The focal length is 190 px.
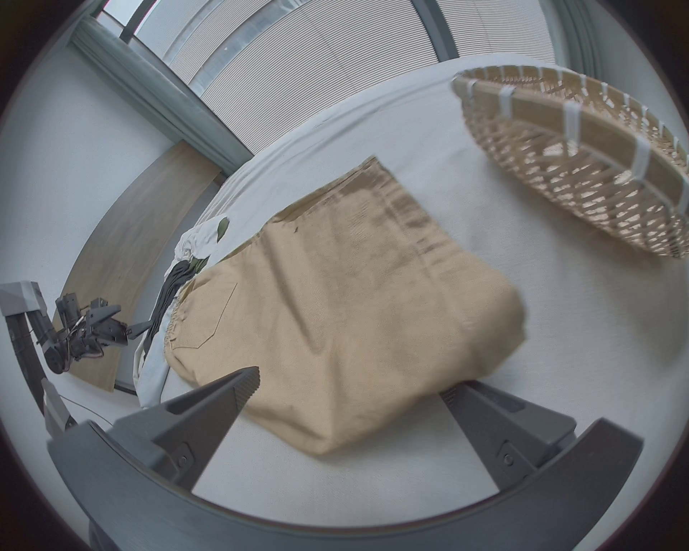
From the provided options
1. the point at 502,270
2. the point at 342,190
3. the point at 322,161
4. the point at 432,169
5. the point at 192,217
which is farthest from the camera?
the point at 192,217

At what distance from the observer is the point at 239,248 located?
0.300 metres

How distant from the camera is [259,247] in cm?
26.2

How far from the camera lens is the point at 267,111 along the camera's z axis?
868mm

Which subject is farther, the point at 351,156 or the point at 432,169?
the point at 351,156

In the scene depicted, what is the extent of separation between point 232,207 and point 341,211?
52.4 cm

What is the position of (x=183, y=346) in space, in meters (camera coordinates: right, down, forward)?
(-0.217, 0.094, 0.193)

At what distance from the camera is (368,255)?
0.508 feet

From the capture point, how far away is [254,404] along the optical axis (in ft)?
0.367

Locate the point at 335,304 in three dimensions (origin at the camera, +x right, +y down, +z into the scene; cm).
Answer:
(-0.6, 2.2, 14.8)

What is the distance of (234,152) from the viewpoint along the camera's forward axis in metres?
1.011

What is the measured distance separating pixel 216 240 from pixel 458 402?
59.1cm

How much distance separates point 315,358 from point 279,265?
4.44 inches

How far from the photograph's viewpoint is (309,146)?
419 mm

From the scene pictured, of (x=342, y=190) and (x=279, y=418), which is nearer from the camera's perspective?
(x=279, y=418)

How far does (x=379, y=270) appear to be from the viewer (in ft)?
0.460

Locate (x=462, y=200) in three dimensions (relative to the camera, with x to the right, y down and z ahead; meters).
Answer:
(0.096, -0.061, 0.128)

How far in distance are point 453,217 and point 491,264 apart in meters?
0.048

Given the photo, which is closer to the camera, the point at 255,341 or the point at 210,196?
the point at 255,341

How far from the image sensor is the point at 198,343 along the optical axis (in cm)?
18.6

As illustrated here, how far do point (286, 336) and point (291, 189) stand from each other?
0.926ft

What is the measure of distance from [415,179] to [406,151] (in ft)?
0.226

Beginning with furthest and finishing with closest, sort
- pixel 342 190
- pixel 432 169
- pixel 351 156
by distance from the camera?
pixel 351 156 → pixel 342 190 → pixel 432 169
